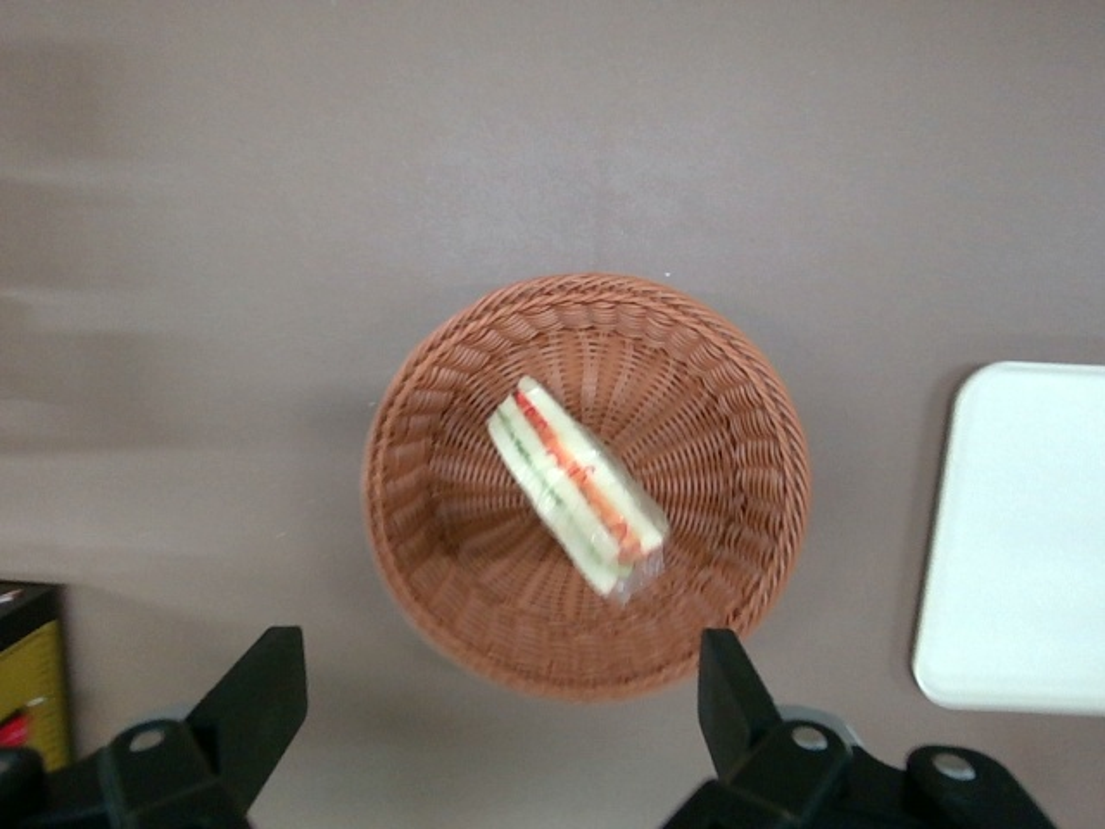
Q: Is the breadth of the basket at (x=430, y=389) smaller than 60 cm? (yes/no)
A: Yes
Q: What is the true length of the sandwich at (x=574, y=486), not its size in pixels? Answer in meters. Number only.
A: 0.149
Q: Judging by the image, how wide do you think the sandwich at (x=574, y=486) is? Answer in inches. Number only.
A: 2.2
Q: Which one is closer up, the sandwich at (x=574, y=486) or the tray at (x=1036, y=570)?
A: sandwich
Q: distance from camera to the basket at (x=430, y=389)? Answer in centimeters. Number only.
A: 44.3
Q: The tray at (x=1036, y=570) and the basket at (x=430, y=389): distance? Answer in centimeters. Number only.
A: 46.7
